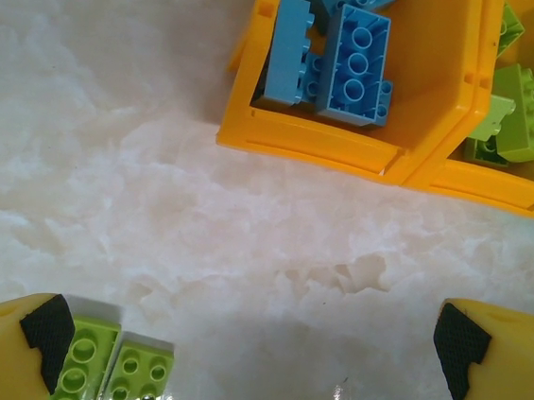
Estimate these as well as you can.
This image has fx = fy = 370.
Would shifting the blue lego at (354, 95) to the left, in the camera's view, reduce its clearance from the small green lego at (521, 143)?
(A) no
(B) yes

(A) no

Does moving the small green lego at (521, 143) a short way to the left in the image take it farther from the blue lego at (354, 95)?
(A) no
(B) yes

(A) no

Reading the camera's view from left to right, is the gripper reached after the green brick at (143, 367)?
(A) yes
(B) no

(A) yes

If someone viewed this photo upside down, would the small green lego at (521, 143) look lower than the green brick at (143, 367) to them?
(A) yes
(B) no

(A) yes

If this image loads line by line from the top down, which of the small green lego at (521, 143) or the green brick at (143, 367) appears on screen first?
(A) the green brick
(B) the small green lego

(B) the small green lego

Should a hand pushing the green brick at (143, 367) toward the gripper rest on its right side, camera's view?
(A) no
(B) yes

(A) no

